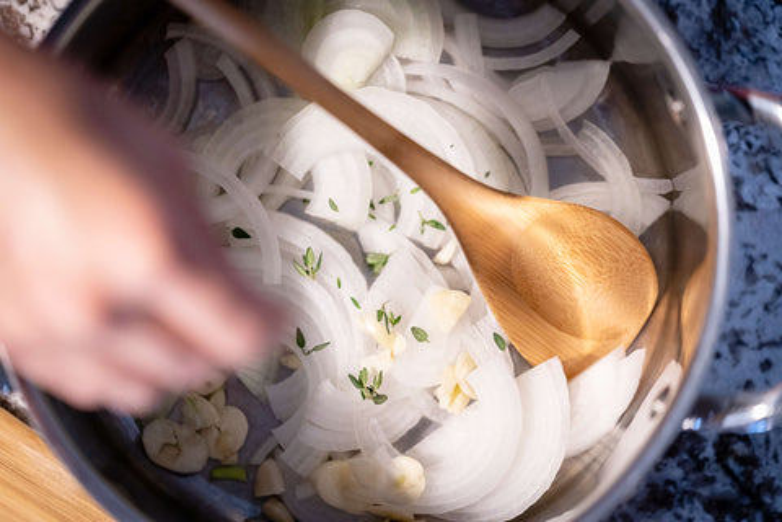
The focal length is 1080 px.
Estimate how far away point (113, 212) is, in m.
0.313
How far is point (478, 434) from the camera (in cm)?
40.4
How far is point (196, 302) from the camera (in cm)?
31.7
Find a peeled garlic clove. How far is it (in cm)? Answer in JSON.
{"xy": [388, 478], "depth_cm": 40.3}
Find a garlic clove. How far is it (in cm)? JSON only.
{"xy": [175, 446], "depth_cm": 40.5}
